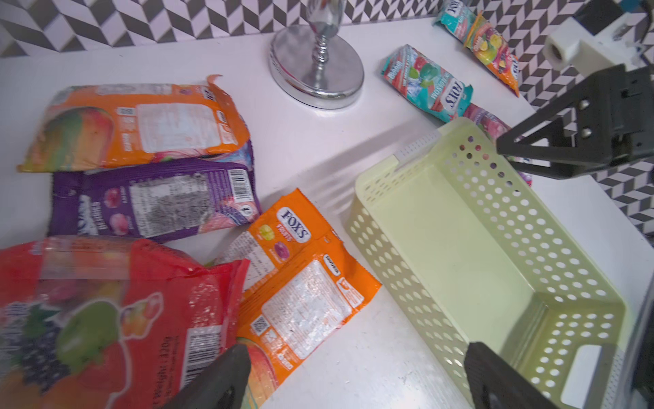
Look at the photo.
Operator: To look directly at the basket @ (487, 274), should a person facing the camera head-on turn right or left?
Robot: Left.
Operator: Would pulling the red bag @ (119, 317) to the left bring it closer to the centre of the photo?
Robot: No.
